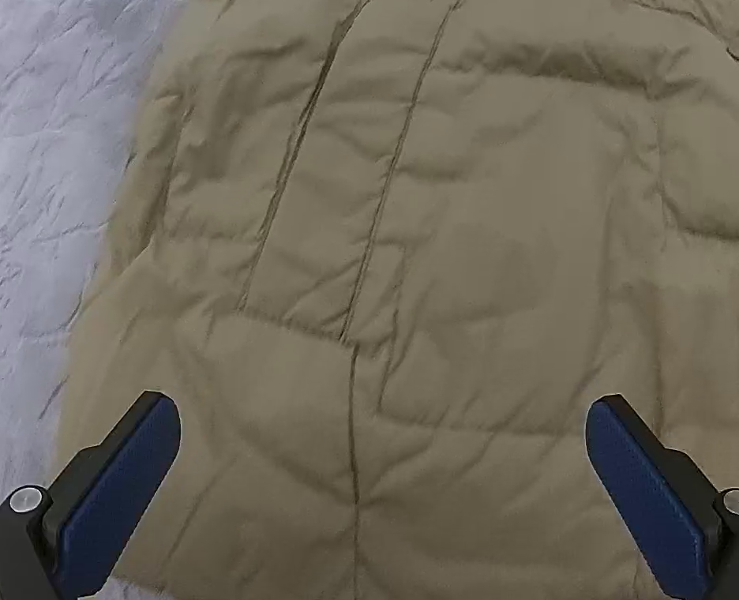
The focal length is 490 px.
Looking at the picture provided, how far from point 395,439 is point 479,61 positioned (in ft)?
0.44

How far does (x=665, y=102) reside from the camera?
158 millimetres

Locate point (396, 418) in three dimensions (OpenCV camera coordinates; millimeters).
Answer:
(8, 35, 141)

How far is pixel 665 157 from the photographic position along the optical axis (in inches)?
6.07

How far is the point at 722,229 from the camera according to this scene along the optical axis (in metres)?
0.15

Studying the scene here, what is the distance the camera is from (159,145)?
164 millimetres

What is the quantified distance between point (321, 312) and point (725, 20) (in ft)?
0.83

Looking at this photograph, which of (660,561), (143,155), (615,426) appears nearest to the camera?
(660,561)

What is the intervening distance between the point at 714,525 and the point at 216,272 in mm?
148

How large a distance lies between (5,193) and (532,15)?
0.27m

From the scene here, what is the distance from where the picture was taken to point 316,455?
0.456 feet

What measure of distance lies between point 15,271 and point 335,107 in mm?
175

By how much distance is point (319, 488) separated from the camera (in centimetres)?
13.7

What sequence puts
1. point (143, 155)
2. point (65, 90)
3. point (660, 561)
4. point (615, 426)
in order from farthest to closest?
point (65, 90), point (143, 155), point (615, 426), point (660, 561)

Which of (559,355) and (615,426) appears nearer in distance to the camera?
(615,426)

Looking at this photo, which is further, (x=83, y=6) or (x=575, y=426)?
(x=83, y=6)

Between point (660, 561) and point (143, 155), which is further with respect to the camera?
point (143, 155)

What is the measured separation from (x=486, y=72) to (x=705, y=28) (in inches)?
5.21

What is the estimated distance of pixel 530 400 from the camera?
0.458 feet

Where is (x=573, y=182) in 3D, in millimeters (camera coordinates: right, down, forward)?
(70, -39, 153)

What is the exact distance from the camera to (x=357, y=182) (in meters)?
0.16

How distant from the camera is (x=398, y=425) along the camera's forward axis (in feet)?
0.46

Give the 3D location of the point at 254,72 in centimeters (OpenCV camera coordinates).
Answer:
(-4.4, -8.6, 16.7)
